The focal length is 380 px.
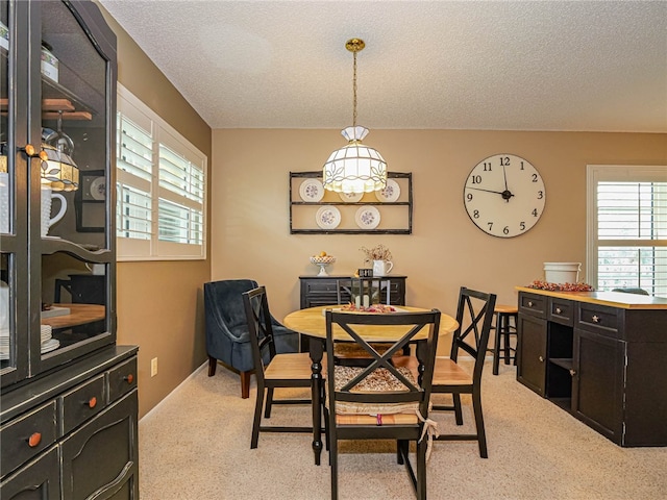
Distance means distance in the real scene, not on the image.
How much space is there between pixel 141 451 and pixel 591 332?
2942 millimetres

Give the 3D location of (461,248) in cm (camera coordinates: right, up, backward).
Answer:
(143, 2, -424)

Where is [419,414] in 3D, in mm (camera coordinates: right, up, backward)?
(385, -735, -1688)

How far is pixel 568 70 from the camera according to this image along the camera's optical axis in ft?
9.28

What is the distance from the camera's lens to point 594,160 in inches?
168

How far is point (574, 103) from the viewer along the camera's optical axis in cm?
347

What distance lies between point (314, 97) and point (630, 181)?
12.2ft

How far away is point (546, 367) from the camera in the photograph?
118 inches

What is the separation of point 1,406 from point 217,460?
58.1 inches

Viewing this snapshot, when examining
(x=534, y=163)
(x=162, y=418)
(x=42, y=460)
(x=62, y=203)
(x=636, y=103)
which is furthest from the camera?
(x=534, y=163)

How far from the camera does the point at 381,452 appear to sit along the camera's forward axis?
221 cm

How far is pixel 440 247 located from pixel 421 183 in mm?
743

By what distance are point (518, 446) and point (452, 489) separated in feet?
2.21

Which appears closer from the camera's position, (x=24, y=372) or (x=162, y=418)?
(x=24, y=372)

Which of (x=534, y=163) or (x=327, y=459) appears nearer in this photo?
(x=327, y=459)

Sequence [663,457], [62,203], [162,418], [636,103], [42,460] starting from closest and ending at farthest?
1. [42,460]
2. [62,203]
3. [663,457]
4. [162,418]
5. [636,103]

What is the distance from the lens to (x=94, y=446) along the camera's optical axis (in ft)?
4.04

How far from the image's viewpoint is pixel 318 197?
13.6ft

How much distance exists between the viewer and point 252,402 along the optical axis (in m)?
2.94

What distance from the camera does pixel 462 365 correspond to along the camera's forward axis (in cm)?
397

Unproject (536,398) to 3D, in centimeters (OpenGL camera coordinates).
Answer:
(163, -119, -304)

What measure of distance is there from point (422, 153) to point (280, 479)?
136 inches

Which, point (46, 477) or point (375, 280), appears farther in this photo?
point (375, 280)
